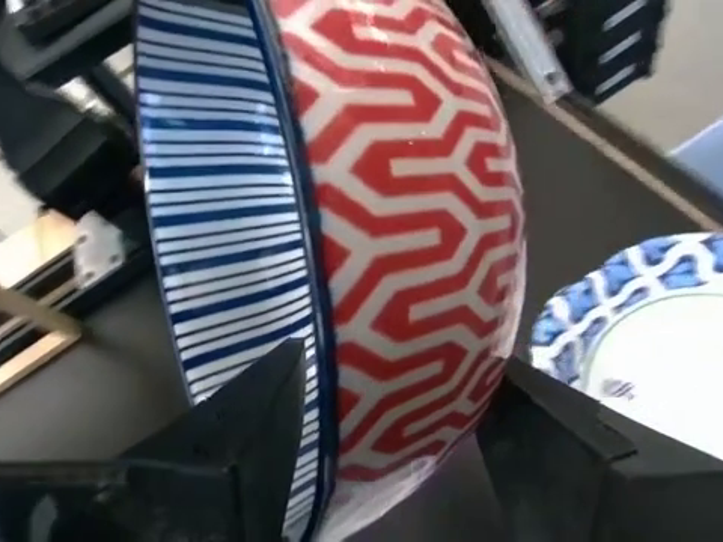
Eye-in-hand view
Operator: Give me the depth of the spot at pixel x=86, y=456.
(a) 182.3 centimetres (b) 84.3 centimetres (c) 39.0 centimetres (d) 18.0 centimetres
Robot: (c)
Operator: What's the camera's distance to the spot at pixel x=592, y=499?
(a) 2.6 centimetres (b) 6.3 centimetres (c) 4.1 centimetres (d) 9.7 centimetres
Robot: (b)
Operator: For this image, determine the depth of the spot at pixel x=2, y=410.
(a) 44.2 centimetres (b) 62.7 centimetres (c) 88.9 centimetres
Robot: (a)
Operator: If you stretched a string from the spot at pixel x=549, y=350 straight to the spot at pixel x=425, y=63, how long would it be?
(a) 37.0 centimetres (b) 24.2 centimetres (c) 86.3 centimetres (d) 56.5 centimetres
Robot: (b)
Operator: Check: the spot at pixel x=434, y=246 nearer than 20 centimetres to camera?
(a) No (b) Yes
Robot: (b)
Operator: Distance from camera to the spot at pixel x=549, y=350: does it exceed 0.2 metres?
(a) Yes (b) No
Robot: (a)
